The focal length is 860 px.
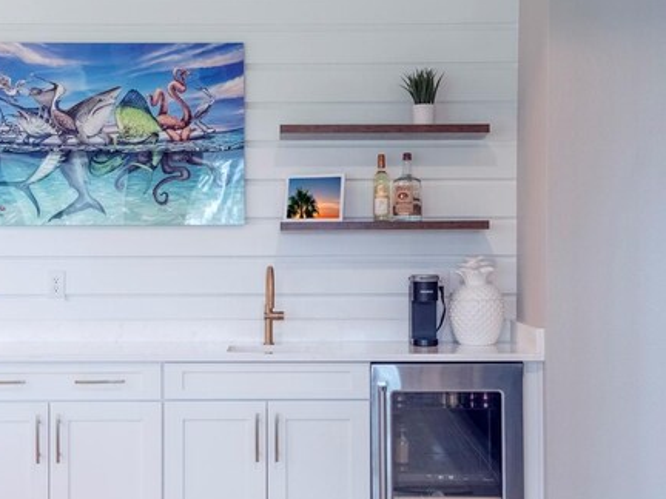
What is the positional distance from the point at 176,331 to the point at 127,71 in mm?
1111

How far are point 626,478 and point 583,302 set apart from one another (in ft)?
2.18

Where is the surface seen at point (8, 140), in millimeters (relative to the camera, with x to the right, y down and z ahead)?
(-1355, -455, 3526)

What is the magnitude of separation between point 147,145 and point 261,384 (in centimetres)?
114

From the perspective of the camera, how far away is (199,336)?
360 centimetres

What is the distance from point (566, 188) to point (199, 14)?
1653 millimetres

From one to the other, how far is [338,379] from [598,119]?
135cm

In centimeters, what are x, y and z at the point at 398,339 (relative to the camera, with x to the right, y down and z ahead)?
(28, 38, 366)

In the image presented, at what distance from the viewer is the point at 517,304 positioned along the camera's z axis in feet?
11.9

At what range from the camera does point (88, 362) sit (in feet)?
10.3

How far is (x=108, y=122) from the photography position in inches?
140

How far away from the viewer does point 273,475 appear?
10.4ft

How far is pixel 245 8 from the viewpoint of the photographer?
143 inches

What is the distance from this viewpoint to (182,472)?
3161 millimetres

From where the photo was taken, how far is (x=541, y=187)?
3.30 meters

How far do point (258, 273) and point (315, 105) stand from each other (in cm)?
75

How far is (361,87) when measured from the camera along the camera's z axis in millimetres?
3657

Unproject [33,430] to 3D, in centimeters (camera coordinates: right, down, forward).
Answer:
(-112, 68, 313)
